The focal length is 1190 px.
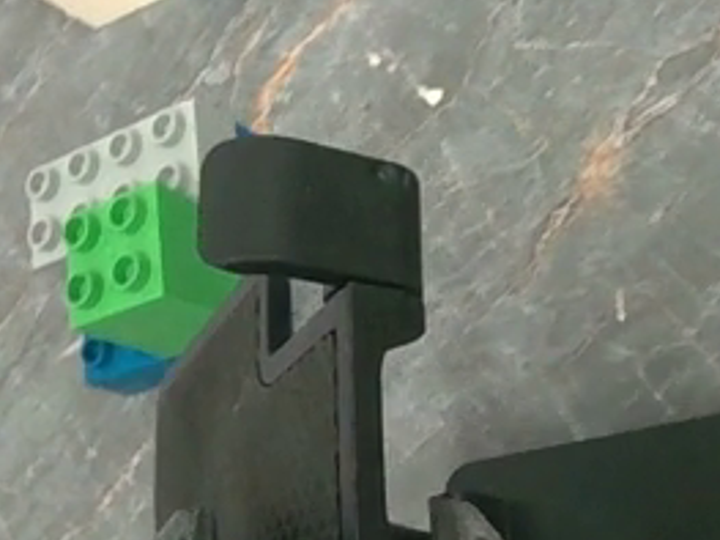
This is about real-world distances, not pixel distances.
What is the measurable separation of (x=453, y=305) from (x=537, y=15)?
0.081 m

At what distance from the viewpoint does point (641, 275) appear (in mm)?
288

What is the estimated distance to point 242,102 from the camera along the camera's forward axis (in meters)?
0.373

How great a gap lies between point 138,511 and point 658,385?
16.2cm

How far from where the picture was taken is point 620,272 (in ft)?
0.954

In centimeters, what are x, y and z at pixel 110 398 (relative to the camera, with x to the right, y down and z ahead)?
(-7.8, 4.1, 37.0)

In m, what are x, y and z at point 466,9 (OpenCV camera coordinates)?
(0.030, -0.071, 0.336)

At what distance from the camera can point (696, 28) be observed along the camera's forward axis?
29.8cm

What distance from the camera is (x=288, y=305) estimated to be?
156 mm

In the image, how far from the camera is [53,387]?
0.385 metres

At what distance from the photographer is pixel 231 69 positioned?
379 mm

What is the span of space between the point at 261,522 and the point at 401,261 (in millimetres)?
38

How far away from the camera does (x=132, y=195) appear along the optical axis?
0.303 meters

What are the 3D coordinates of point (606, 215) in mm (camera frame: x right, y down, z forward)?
(61, -13, 297)

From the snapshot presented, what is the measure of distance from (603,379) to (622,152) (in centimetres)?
5.8

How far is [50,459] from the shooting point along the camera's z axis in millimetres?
378
